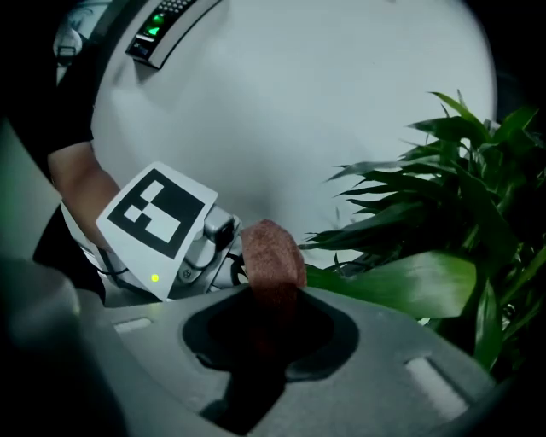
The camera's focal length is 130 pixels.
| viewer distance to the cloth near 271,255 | 87 mm |
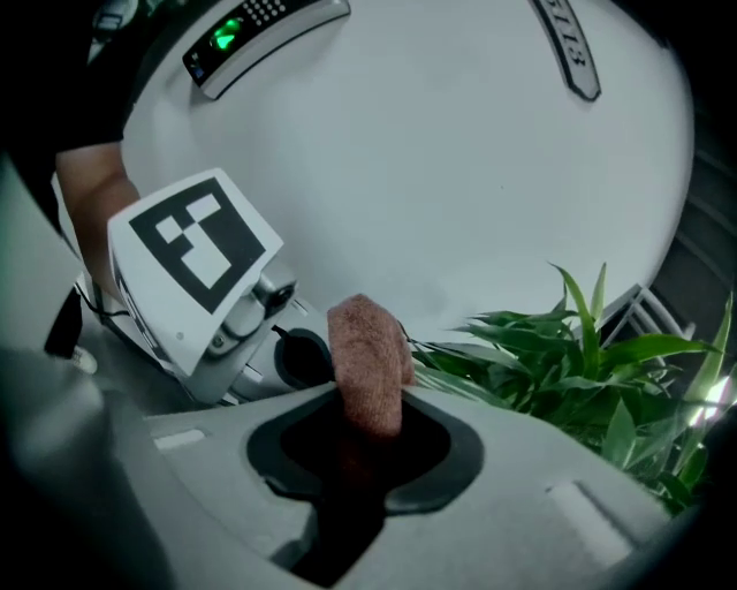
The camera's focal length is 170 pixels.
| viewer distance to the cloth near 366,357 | 85 mm |
